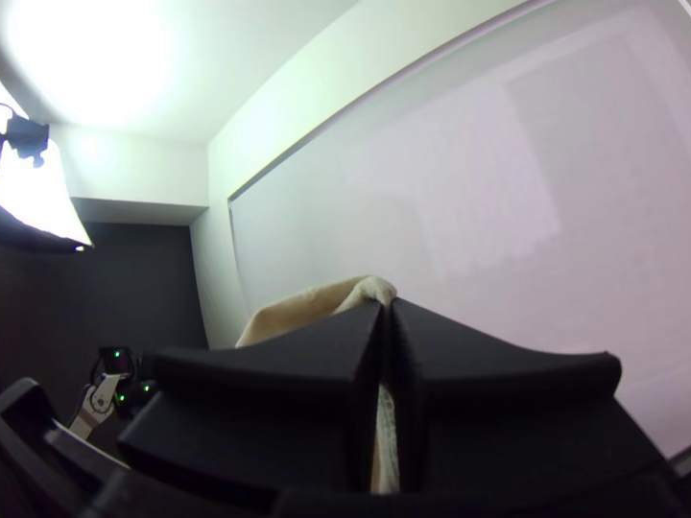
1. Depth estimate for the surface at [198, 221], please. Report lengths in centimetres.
Approximately 177.0 cm
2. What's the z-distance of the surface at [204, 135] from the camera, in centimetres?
Approximately 156.9 cm
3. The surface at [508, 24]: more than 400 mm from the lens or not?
Yes
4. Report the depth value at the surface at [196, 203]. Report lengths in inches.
Approximately 63.4 in
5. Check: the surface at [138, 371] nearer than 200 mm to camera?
No
